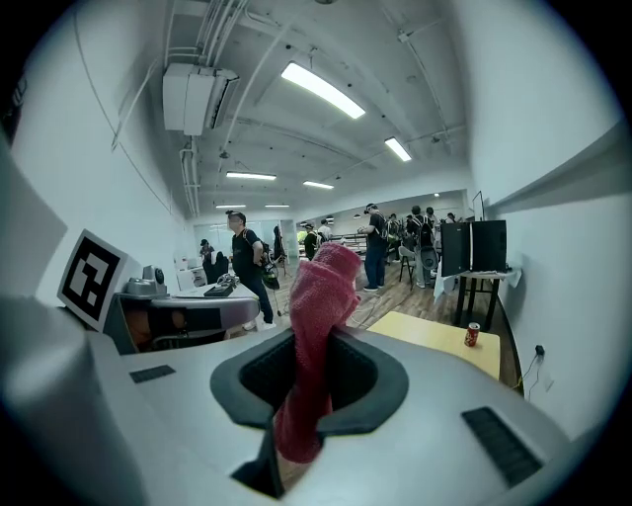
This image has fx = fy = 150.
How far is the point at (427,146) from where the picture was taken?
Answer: 2.89m.
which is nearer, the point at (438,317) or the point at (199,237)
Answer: The point at (438,317).
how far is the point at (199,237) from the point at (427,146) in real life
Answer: 8.12m.
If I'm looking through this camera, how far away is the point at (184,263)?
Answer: 2.50m.
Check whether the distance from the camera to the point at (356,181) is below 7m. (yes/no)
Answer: Yes.
